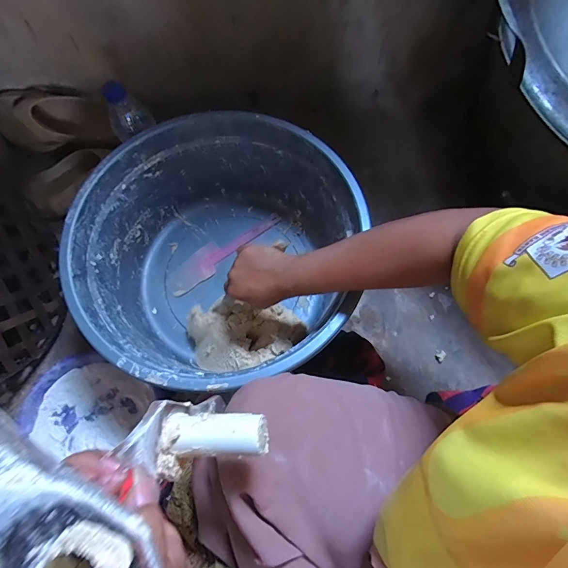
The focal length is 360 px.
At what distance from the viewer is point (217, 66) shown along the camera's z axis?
2.214ft

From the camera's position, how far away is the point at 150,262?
2.178ft

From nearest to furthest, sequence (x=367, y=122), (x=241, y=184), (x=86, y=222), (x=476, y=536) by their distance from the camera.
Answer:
(x=476, y=536) → (x=86, y=222) → (x=241, y=184) → (x=367, y=122)

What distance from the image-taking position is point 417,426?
416mm

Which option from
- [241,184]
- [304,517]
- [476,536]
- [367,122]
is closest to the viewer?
[476,536]

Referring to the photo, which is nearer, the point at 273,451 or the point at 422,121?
the point at 273,451

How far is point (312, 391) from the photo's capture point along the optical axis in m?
0.408

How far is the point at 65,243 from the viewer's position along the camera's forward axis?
1.608 ft

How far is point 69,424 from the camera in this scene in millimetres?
586

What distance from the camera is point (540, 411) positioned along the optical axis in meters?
0.212

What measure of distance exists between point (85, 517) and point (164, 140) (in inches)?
20.85

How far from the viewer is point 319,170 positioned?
0.566m

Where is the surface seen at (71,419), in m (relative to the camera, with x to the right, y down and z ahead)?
(-0.346, 0.220, 0.590)

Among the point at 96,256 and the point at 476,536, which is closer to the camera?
the point at 476,536

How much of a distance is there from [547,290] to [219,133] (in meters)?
0.504

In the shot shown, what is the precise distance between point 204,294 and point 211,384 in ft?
0.780

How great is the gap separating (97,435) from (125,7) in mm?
674

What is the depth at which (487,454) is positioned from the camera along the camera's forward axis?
0.227 meters

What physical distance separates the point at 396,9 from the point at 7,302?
78.6 centimetres

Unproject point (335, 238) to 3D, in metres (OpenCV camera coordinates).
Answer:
(0.084, -0.074, 0.595)

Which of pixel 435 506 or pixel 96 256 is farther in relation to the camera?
pixel 96 256

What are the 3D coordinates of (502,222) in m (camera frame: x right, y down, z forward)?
(0.182, -0.051, 0.304)

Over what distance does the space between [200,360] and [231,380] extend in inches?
7.52
